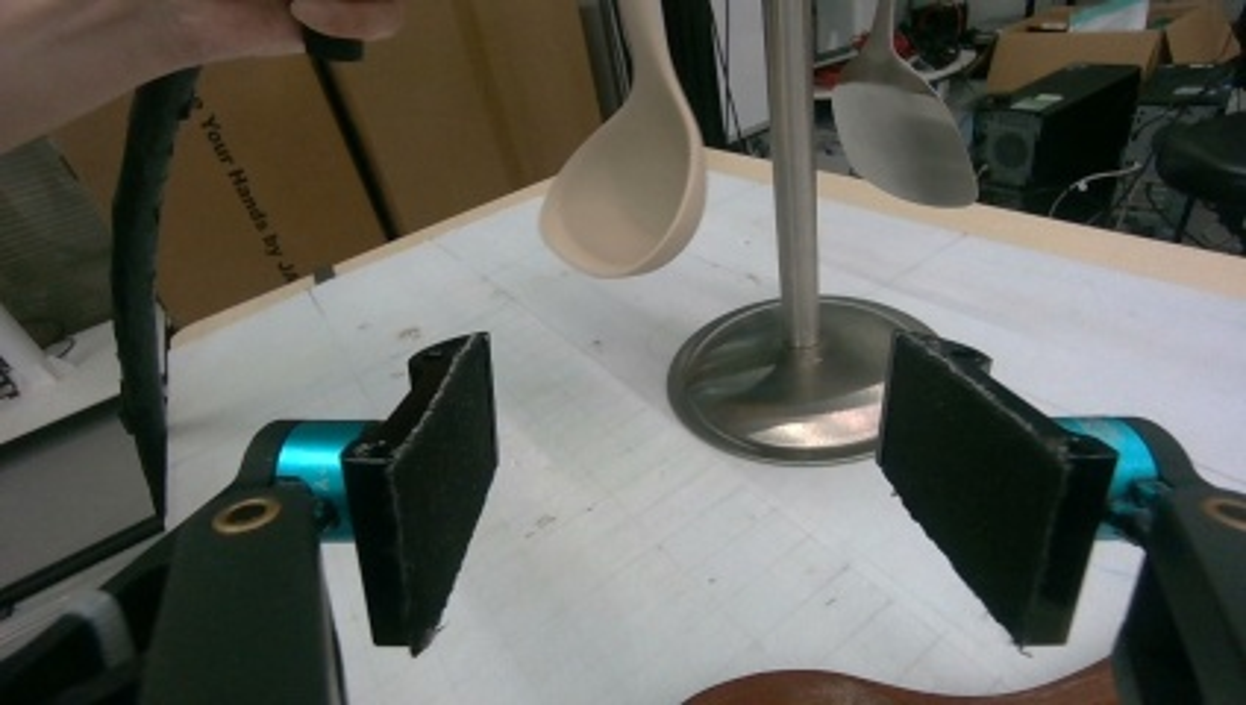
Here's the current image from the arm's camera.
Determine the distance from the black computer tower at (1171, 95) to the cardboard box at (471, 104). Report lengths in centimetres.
About 171.3 cm.

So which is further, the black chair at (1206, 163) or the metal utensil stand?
The black chair.

